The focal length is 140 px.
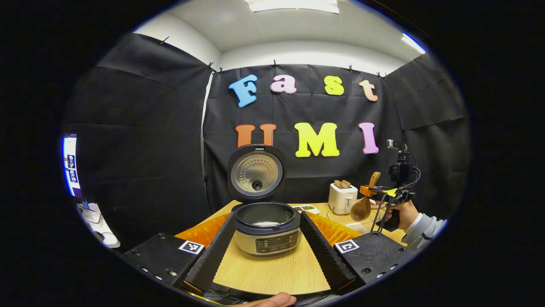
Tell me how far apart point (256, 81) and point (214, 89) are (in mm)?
415

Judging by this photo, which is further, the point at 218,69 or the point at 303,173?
the point at 218,69

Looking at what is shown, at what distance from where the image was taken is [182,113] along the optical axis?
0.839m

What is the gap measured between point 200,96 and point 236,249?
1.263 m

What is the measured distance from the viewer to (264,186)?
0.530m

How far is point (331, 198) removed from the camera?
718 mm

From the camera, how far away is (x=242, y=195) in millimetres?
490

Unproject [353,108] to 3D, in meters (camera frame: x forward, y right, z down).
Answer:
(0.983, 0.715, -0.466)

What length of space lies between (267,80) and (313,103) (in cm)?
47.8

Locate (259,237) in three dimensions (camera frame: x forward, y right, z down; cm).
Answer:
(28.2, -3.2, 23.1)

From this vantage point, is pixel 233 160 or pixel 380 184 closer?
pixel 233 160

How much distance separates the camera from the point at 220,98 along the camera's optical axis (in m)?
1.086

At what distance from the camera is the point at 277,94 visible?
106.3cm

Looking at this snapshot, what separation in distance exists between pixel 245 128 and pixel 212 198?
28.73 inches

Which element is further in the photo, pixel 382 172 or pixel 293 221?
pixel 382 172

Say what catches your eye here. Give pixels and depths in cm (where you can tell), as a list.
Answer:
- rice cooker [266, 228]: 30.9 cm
- tabletop [272, 273]

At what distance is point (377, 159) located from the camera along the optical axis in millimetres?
918

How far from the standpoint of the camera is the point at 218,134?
1059 mm
